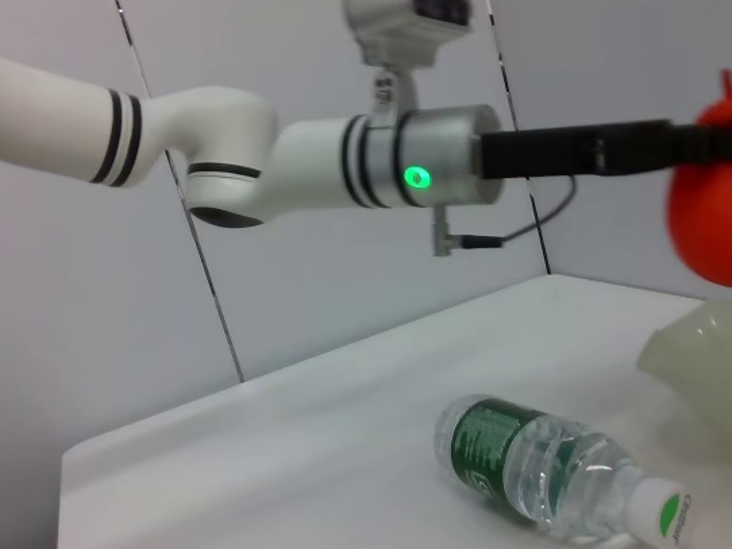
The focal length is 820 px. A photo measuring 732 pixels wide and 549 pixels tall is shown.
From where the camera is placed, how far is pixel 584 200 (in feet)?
2.964

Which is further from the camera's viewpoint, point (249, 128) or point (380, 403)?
point (380, 403)

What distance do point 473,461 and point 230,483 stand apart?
0.807 feet

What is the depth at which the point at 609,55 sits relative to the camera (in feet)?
2.559

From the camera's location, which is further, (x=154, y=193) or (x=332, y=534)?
(x=154, y=193)

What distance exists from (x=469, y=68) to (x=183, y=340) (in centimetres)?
45.2

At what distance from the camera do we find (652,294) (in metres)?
0.827

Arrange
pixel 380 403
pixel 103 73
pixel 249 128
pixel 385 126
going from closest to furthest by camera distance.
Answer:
pixel 385 126, pixel 249 128, pixel 380 403, pixel 103 73

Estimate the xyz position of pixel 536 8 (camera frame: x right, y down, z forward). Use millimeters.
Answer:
(180, -281, 866)

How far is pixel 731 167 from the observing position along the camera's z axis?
1.280 feet

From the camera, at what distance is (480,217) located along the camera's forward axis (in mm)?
993

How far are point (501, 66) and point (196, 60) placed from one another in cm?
35.2

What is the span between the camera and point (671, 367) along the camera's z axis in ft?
1.737

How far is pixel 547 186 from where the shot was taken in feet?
3.193

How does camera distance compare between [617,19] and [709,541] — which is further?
[617,19]

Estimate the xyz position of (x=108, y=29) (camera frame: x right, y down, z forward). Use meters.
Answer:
(-0.256, -0.245, 0.838)

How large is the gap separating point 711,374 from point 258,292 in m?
0.513

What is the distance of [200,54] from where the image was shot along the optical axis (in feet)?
2.841

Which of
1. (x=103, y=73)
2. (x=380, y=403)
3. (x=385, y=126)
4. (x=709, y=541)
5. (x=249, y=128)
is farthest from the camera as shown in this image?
(x=103, y=73)

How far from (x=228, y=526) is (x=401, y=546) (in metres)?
0.148

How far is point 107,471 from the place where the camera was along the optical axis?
0.755 meters

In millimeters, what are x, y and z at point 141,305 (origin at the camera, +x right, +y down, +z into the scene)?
(-239, 33, 883)
